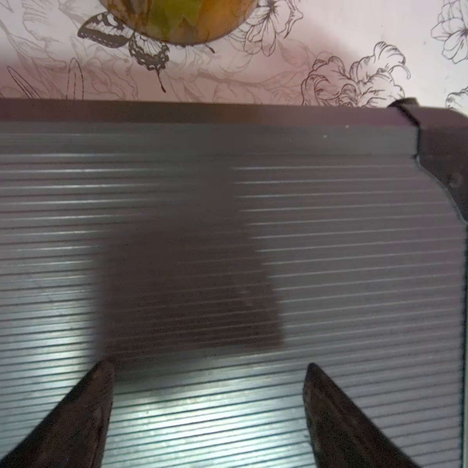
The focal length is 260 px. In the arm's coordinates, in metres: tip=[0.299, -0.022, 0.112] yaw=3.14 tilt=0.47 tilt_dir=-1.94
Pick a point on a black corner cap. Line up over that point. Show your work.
Black corner cap: pixel (454, 147)
Where the gripper would land: (207, 364)
Gap right in the picture ≈ 0.106 m
Gap up in the picture ≈ 0.081 m
Picture right, in the arm's axes = (cos(yaw), sin(yaw)) = (cos(3.14), sin(3.14)) = (-1.000, 0.002)
Picture up, in the arm's axes = (-sin(yaw), cos(yaw)) = (-0.002, -1.000)
Move = gap right × picture right + gap up × picture up = 0.106 × (-1.000, 0.002) + 0.081 × (-0.002, -1.000) = (-0.106, -0.081) m
Goal = tip + move = (0.299, -0.022) + (-0.106, -0.081) = (0.193, -0.103) m
Distance to move = √((-0.106)² + (-0.081)²) = 0.133 m
Lined up already (within 0.02 m)? 0.133 ≥ 0.02, so no
